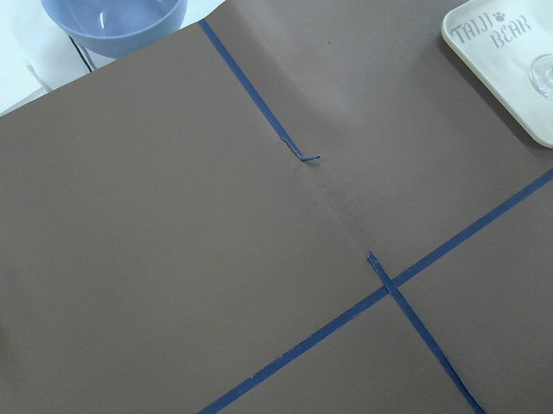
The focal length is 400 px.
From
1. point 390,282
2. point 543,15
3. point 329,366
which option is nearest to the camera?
point 329,366

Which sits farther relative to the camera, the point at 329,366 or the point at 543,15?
the point at 543,15

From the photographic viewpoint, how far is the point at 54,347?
0.392 meters

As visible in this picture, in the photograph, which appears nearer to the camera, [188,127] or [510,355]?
[510,355]

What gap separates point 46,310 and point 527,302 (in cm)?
49.1

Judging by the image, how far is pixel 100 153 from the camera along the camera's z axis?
45.5 cm

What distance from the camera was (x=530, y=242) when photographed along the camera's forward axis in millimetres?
435

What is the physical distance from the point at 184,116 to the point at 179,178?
79 mm

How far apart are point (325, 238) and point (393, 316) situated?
0.105 meters

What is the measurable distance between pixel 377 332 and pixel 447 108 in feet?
0.914

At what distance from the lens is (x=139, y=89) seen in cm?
48.1

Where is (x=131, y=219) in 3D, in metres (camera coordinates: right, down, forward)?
(-0.156, 0.011, 0.432)

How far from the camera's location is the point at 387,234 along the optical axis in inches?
17.09

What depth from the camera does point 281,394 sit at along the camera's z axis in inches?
15.11

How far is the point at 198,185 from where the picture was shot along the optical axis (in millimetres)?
446

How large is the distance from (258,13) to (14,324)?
45.5 centimetres

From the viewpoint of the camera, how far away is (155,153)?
1.496ft

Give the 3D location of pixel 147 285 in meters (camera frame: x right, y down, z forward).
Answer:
(-0.133, 0.079, 0.412)

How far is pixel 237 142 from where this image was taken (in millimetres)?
463

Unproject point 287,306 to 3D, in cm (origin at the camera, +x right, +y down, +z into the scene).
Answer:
(1.1, 9.9, 40.9)

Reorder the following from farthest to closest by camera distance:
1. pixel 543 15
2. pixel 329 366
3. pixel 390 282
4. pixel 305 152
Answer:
pixel 543 15, pixel 305 152, pixel 390 282, pixel 329 366

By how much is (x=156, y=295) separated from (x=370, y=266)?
22.2 centimetres

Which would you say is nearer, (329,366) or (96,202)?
(329,366)
